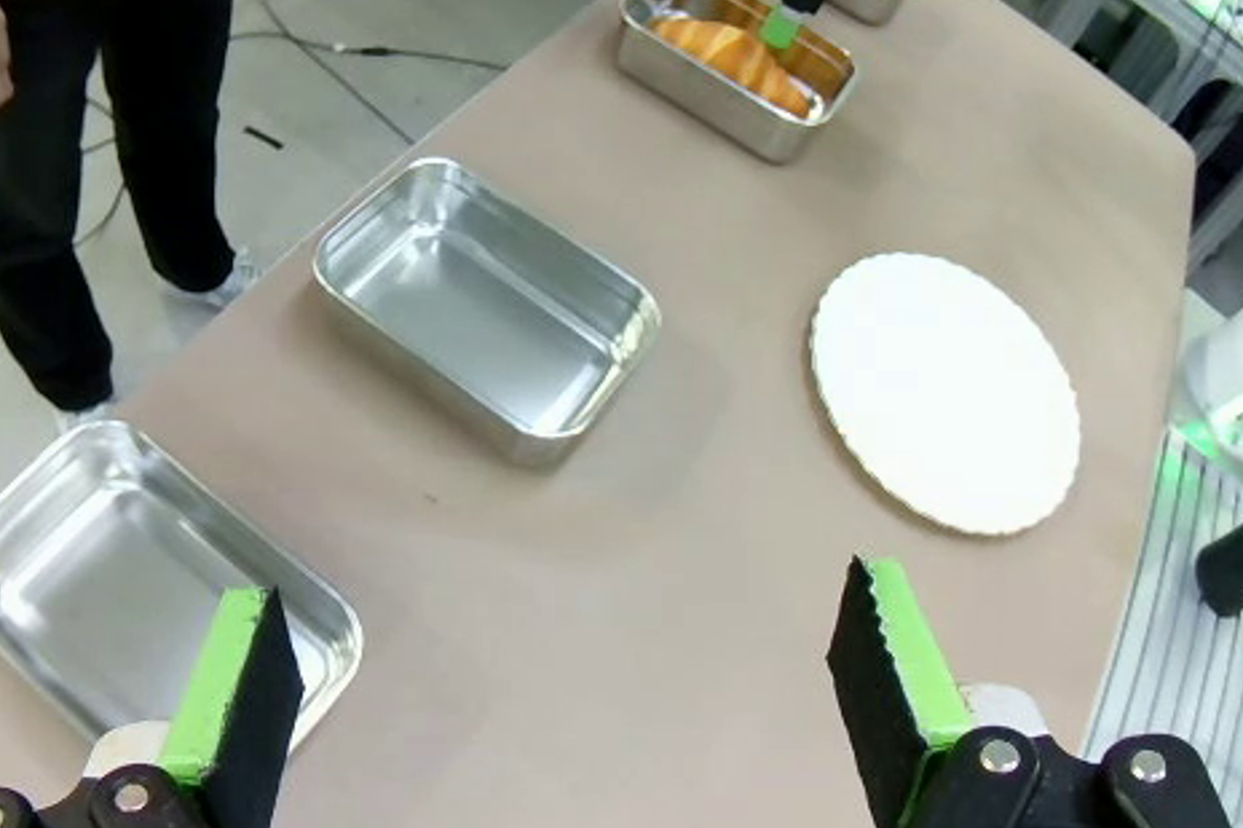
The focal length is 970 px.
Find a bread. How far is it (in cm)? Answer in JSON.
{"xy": [724, 46], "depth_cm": 73.0}
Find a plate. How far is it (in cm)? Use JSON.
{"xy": [946, 387], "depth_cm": 62.7}
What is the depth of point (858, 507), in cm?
57.2
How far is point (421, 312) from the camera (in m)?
0.59
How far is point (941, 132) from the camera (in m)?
0.80
